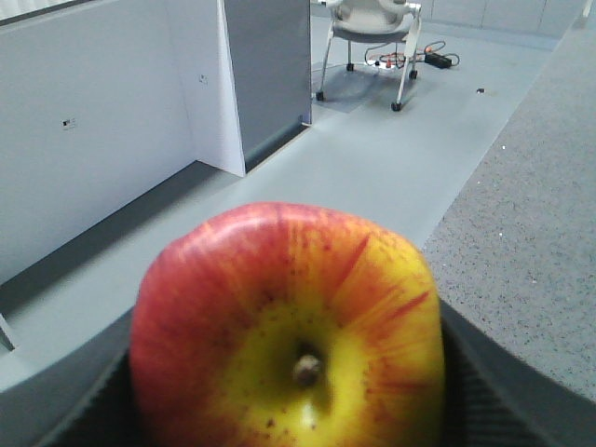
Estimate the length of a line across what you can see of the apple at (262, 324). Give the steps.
Physical size ≈ 5.9 cm
Edge pixels: (132, 324), (440, 324)
Apparent size = 440 − 132 = 308 px
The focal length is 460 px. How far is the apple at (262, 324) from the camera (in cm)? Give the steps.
Distance from the camera = focal length × physical size ÷ apparent size = 460 × 5.9 ÷ 308 = 8.8 cm
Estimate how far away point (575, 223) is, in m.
0.599
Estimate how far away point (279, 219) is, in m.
0.092
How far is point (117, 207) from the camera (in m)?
2.073
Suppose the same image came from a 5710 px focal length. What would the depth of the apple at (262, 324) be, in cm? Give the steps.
Distance from the camera = focal length × physical size ÷ apparent size = 5710 × 5.9 ÷ 308 = 109.4 cm
